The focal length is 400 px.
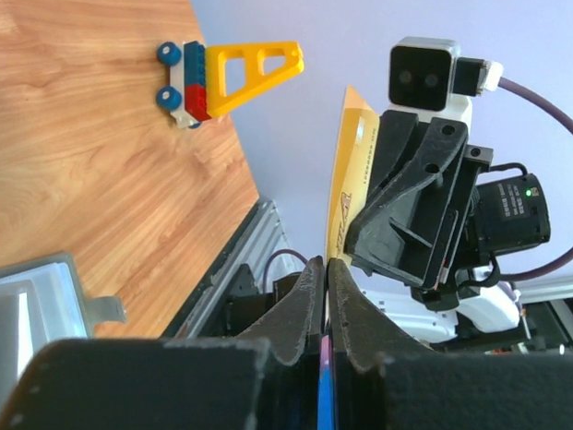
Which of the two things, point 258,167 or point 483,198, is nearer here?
point 483,198

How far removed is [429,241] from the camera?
0.727ft

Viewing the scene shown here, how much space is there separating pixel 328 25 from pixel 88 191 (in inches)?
18.24

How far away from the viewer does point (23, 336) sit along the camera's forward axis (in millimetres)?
225

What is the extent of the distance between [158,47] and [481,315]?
52.1 cm

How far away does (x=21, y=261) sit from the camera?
0.30 m

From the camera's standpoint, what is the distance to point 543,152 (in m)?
0.65

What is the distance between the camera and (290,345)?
0.241ft

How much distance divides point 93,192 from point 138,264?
0.269 feet

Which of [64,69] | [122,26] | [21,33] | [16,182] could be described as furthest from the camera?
[122,26]

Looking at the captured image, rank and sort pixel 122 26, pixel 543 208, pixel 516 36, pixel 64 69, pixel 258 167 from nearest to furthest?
pixel 543 208 < pixel 64 69 < pixel 122 26 < pixel 516 36 < pixel 258 167

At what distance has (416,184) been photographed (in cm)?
19.9

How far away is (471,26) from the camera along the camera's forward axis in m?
0.59

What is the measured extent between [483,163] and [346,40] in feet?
1.59

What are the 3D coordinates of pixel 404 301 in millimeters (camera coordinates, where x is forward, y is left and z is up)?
(524, -160, -117)

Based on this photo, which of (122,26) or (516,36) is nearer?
(122,26)

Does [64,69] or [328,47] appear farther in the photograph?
[328,47]

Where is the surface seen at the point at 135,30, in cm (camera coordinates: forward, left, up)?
(47.8, 17.1, 21.1)

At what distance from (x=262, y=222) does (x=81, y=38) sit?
0.41 metres

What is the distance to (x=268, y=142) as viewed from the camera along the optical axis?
0.75m

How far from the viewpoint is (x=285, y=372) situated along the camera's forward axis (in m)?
0.04

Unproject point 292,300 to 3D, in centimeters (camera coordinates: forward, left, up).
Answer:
(10.1, -0.2, -2.2)

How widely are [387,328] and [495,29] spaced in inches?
26.04
